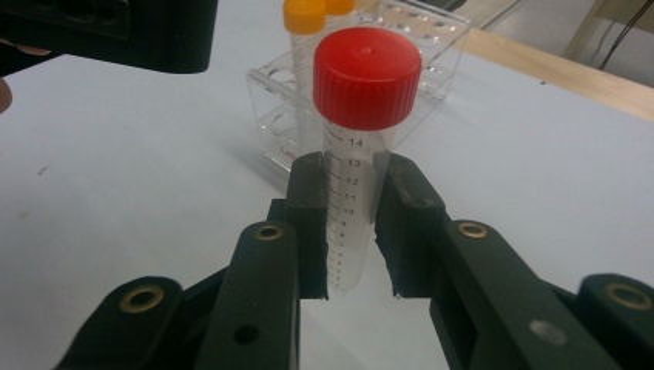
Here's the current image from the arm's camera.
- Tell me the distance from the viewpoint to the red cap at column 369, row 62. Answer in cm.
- 5.8 cm
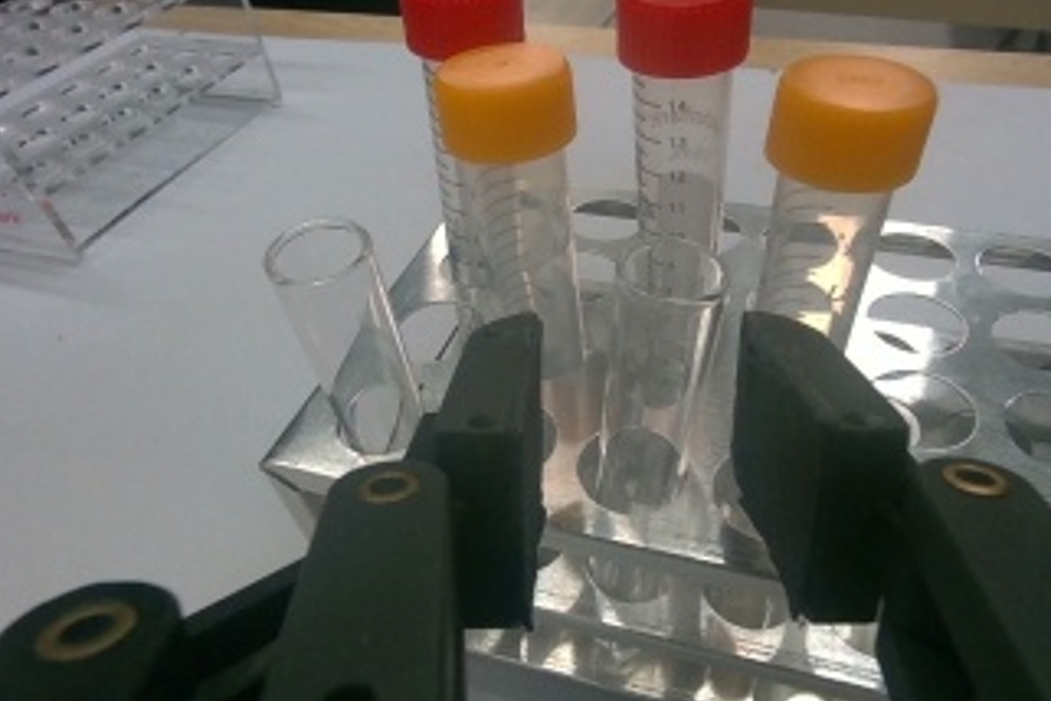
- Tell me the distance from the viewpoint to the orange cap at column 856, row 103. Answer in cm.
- 8.9 cm
